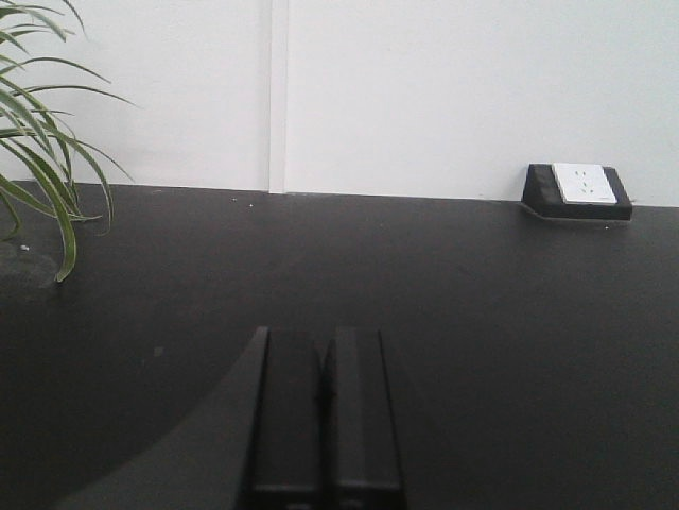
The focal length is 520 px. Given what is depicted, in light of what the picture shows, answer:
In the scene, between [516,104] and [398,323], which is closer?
[398,323]

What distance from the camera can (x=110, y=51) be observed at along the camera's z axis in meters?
0.801

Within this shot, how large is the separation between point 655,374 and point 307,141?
0.587 meters

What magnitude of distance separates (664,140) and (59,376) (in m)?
0.949

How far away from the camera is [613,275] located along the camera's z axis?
63.0cm

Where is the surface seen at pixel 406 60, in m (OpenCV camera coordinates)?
(0.124, -0.271, 0.830)

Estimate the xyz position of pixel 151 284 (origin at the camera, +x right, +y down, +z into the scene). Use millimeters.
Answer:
(-181, 53, 542)

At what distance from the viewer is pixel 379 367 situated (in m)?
0.101

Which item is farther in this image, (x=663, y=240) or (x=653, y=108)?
(x=653, y=108)

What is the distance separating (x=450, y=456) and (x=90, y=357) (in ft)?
1.316

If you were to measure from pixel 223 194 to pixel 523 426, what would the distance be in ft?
1.956

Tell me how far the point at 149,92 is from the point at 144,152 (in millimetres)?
94

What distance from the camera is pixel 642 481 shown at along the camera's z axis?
0.328m

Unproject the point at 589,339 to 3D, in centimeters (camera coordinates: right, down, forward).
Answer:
(24.0, 9.8, 48.8)

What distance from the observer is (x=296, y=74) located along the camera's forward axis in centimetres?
82.9

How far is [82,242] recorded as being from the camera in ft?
2.077

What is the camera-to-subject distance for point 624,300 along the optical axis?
56.9cm

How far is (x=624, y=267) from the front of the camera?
0.657 metres

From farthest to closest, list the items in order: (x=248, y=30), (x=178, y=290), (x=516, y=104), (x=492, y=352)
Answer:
(x=516, y=104) → (x=248, y=30) → (x=178, y=290) → (x=492, y=352)

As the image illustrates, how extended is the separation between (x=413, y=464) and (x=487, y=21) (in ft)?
2.804

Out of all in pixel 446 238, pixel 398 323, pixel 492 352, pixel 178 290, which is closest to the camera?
pixel 492 352

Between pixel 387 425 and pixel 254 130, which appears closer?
pixel 387 425

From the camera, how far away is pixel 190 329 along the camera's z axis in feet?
1.524
